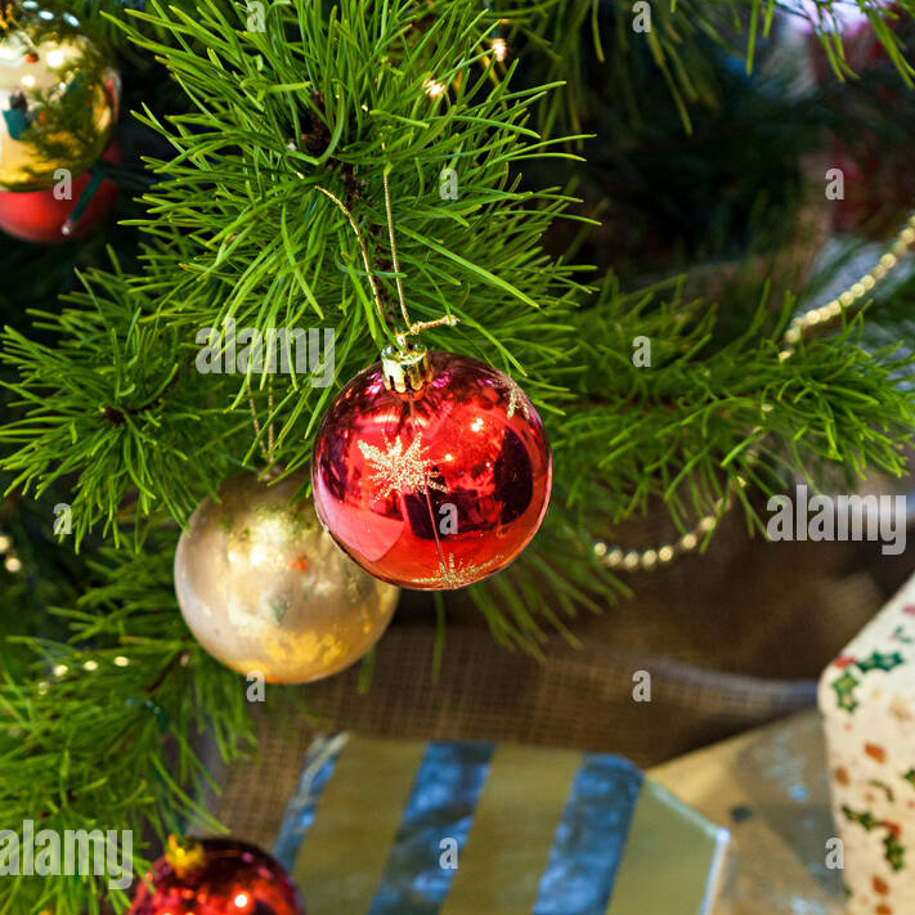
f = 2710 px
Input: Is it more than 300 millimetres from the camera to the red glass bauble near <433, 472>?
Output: Yep.
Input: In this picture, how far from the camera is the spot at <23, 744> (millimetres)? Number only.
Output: 768
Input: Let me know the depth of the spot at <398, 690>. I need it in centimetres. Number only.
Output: 105.9
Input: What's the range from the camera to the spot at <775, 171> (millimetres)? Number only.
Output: 1001
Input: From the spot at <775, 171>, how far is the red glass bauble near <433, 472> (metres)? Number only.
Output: 0.390
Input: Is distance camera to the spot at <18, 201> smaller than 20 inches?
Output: Nope.
